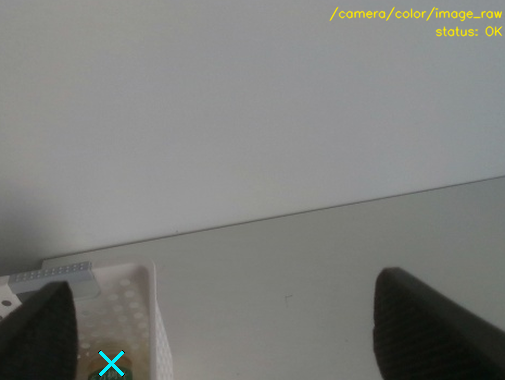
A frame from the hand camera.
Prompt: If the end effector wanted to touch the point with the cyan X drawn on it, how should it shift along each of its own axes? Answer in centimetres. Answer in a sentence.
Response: The fingertips will meet the point with the cyan X drawn on it after a gripper-frame move of 10.1 centimeters left, 25.7 centimeters down and 28.1 centimeters forward.

